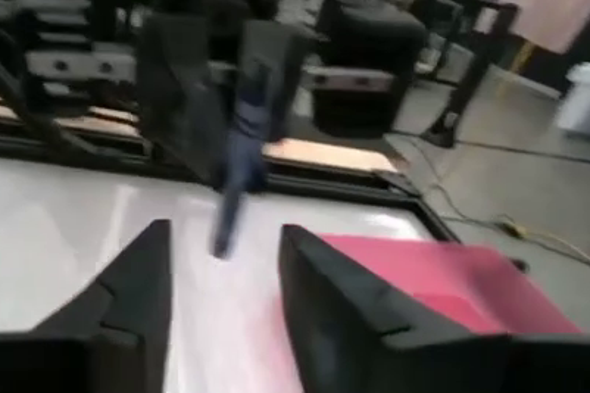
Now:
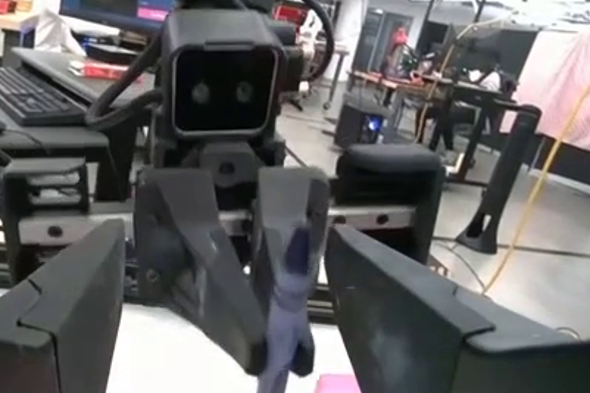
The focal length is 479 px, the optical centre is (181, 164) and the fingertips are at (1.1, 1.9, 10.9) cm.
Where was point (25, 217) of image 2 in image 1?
[33, 50]
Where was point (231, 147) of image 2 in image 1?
out of view
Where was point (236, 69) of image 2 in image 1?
out of view
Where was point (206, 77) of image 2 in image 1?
out of view
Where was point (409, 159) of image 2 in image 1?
[396, 24]
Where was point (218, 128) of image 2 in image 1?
out of view
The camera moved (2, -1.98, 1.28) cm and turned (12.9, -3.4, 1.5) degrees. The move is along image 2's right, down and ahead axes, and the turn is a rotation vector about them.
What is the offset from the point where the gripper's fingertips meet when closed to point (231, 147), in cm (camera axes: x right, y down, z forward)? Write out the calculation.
In image 1: out of view, so can't triangulate
Estimated depth ≈ 21.5 cm
Right of the camera = (x - centre x) × depth / focal length = (231 - 181) × 21.5 / 479 = 2.2 cm
Down from the camera = (y - centre y) × depth / focal length = (147 - 164) × 21.5 / 479 = -0.8 cm
Offset = (right, down, depth) - fingertips = (2.2, -0.8, 21.5) - (1.1, 1.9, 10.9) = (1.1, -2.7, 10.6) cm
Would the fingertips close on that exact spot? no
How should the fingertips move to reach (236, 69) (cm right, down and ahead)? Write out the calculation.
In image 1: out of view, so can't triangulate
Estimated depth ≈ 21.6 cm
Right of the camera = (x - centre x) × depth / focal length = (236 - 181) × 21.6 / 479 = 2.5 cm
Down from the camera = (y - centre y) × depth / focal length = (69 - 164) × 21.6 / 479 = -4.3 cm
Offset = (right, down, depth) - fingertips = (2.5, -4.3, 21.6) - (1.1, 1.9, 10.9) = (1.4, -6.2, 10.7) cm
Would the fingertips close on that exact spot? no
